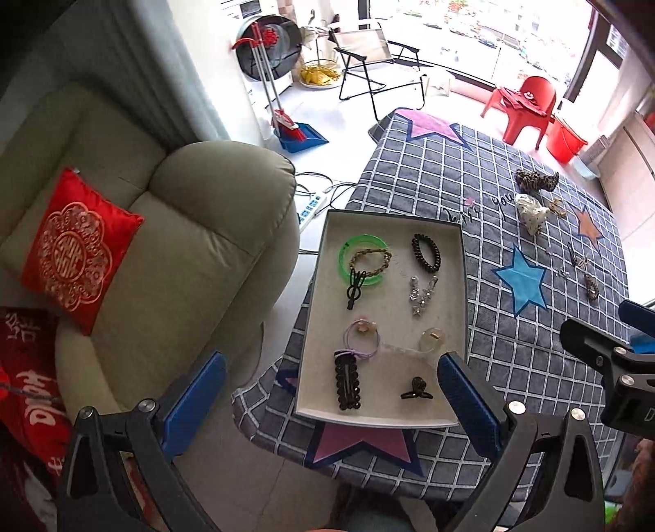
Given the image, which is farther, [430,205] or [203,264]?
[203,264]

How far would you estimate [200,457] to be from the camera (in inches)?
28.99

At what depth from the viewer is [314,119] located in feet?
4.45

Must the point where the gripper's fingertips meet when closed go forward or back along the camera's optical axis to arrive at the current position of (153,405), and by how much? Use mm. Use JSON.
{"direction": "back", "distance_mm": 64}

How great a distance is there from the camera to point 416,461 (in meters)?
0.26

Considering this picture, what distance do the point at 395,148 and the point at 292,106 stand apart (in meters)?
1.41

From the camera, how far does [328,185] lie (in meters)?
1.13

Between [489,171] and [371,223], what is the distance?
32.3cm

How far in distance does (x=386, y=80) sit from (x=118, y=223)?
157.7 cm

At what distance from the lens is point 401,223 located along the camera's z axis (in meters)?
0.37

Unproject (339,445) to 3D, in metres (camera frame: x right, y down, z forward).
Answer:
(0.012, 0.220, 0.283)

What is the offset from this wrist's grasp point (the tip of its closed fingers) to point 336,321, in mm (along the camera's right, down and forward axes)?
(9, 22, 210)

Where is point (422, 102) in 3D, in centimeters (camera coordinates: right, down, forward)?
(65.1, -125.3, 137.2)

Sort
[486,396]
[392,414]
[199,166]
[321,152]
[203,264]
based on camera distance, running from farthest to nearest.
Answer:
1. [321,152]
2. [199,166]
3. [203,264]
4. [392,414]
5. [486,396]

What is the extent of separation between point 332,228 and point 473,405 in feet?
1.10

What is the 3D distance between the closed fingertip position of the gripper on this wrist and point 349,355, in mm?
201

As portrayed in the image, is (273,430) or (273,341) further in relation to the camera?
(273,341)

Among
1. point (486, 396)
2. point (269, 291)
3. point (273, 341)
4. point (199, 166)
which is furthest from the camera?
point (273, 341)

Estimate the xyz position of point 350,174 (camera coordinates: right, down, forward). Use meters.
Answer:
(0.097, -0.512, 1.154)

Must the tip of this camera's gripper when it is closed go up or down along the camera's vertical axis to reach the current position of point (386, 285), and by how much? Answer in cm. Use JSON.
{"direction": "up", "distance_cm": 2.7}

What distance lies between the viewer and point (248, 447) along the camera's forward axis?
29.96 inches

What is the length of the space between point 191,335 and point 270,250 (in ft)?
0.92

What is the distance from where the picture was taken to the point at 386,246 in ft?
1.19

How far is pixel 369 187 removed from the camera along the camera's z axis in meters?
0.43

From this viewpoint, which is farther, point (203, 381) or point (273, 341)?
point (273, 341)

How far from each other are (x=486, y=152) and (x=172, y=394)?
671 millimetres

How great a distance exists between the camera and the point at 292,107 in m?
1.44
